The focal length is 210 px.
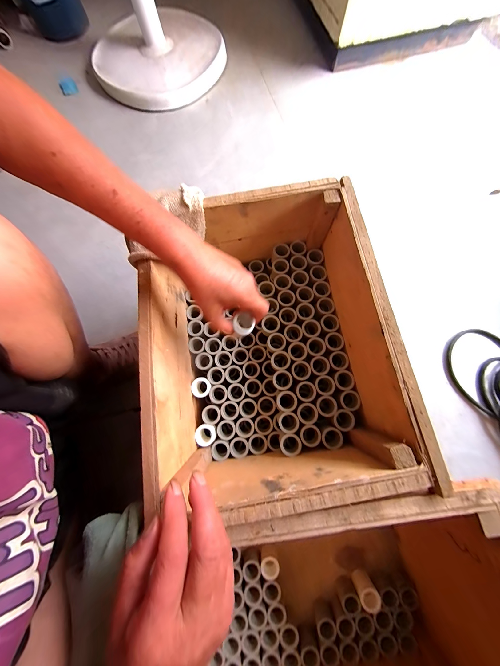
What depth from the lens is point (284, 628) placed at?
0.362 meters

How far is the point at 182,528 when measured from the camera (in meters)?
0.158

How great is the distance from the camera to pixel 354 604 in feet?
1.211

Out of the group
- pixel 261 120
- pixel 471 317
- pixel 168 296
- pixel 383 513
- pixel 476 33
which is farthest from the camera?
pixel 476 33

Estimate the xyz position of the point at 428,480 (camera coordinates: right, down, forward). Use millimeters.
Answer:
(182, 150, 218)

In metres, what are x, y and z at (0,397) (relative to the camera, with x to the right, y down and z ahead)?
(-0.212, 0.055, 0.181)

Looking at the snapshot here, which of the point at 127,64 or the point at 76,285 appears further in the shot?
the point at 127,64

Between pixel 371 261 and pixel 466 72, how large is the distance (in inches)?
46.67

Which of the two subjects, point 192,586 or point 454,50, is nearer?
point 192,586

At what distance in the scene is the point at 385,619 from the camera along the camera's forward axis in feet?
1.202

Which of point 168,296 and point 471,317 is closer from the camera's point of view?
point 168,296

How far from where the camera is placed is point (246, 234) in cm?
37.3

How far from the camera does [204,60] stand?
71.4cm

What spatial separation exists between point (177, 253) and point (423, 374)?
586 millimetres

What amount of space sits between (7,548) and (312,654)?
0.500 meters

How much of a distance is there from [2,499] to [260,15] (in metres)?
1.832

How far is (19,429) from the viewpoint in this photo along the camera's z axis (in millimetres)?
174

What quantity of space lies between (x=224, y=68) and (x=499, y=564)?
4.368ft

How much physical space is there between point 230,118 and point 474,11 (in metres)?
0.841

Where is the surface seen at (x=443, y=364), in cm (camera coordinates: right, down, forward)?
(45.6, 7.4, 50.4)

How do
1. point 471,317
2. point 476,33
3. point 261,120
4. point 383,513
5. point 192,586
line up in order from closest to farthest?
point 192,586
point 383,513
point 471,317
point 261,120
point 476,33

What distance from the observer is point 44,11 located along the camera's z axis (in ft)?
2.756

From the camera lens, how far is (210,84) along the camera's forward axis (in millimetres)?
735
